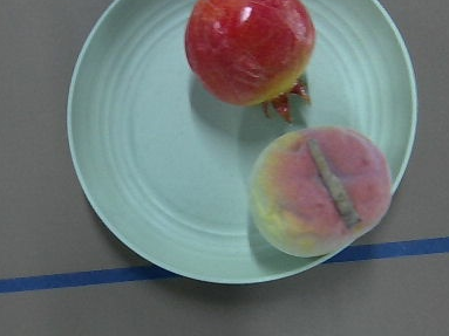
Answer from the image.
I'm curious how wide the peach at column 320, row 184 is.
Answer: Approx. 3.2 in.
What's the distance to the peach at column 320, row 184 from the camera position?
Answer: Approx. 12.0 in.
